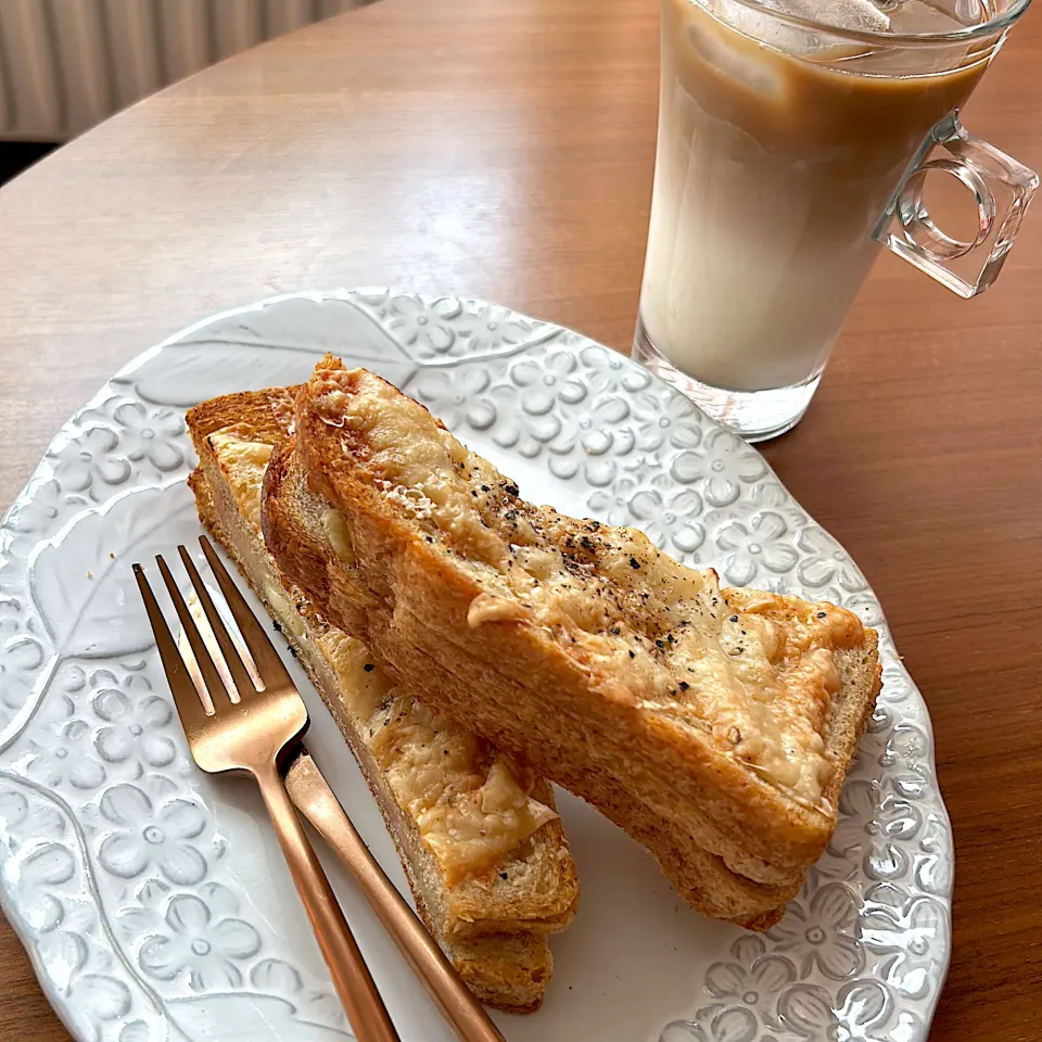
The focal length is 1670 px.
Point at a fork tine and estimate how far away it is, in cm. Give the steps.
Position in the image: (172, 662)
Edges: (137, 564), (198, 729)
Size in pixels = sqrt((198 - 137)**2 + (729 - 564)**2) = 176 px
True size ~ 3.4 cm
Distance from the camera = focal length * true size / size in pixels = 1670 * 3.4 / 176 = 32.3 cm
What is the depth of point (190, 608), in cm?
33.8
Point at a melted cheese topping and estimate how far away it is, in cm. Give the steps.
Position in the image: (612, 596)
Edges: (317, 405), (825, 735)
Size in pixels = sqrt((825 - 317)**2 + (735 - 405)**2) = 606 px
True size ~ 11.1 cm
Distance from the camera = focal length * true size / size in pixels = 1670 * 11.1 / 606 = 30.6 cm
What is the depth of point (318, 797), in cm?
31.0
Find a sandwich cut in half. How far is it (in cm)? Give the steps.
Position in the image: (405, 745)
Edges: (197, 406), (548, 979)
Size in pixels = sqrt((548 - 197)**2 + (979 - 406)**2) = 672 px
True size ~ 12.2 cm
Distance from the camera = focal length * true size / size in pixels = 1670 * 12.2 / 672 = 30.3 cm
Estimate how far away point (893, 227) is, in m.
0.36
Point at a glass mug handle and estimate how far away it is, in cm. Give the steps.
Position in the image: (988, 194)
Edges: (938, 281), (979, 140)
Size in pixels = sqrt((979 - 938)**2 + (281 - 140)**2) = 147 px
True size ~ 3.1 cm
Distance from the camera = focal length * true size / size in pixels = 1670 * 3.1 / 147 = 35.2 cm
